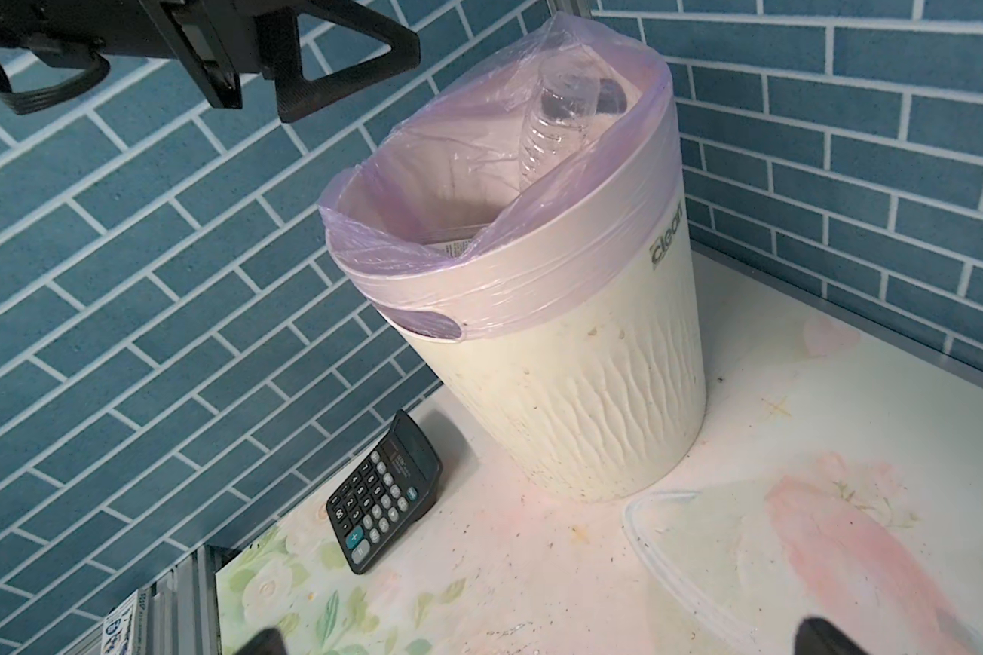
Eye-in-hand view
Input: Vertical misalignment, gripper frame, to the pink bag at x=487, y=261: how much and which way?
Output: 0.7 centimeters up.
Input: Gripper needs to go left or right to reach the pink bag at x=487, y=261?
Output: Left.
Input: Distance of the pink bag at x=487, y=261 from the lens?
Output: 27.5 centimeters.
